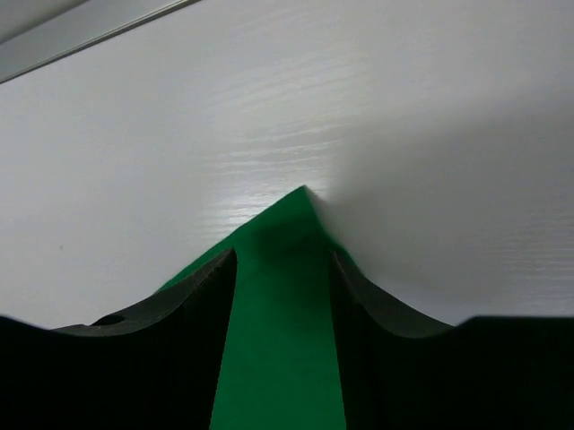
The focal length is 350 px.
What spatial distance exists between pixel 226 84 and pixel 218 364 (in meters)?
0.12

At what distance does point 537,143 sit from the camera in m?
0.12

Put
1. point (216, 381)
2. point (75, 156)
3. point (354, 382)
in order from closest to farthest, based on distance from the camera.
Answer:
point (354, 382)
point (216, 381)
point (75, 156)

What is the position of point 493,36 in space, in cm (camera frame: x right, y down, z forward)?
(6.8, -6.1, 11.9)

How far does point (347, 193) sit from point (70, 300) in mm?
194

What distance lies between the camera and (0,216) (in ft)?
0.76

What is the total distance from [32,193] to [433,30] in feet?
0.78

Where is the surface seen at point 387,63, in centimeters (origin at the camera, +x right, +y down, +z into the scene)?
(3.5, -5.7, 13.3)

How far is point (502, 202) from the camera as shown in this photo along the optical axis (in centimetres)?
12.8

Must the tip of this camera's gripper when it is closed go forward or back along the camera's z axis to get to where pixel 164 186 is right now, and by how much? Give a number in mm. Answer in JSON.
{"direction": "forward", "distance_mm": 31}

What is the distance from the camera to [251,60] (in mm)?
152

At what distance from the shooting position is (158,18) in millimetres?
164

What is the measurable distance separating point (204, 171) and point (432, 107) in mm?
105

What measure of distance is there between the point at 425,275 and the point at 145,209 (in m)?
0.14

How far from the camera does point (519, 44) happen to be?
117mm

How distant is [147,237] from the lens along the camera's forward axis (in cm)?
19.1

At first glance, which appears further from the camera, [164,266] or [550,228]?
[164,266]

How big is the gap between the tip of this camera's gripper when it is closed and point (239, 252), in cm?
2.9

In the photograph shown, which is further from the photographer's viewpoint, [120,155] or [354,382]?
[120,155]

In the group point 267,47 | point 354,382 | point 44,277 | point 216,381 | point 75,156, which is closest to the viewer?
point 354,382

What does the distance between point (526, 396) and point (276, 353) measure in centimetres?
15.3

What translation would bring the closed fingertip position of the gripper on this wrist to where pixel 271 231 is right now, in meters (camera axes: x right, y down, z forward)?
(-0.005, -0.010, 0.012)

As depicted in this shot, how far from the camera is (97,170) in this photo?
0.639 ft

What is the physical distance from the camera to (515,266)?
0.428ft

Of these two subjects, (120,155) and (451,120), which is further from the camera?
(120,155)

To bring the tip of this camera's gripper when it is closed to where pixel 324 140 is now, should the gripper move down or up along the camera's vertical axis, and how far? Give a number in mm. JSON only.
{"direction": "up", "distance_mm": 49}

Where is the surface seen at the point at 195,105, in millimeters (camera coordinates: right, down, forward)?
(-47, -51, 165)
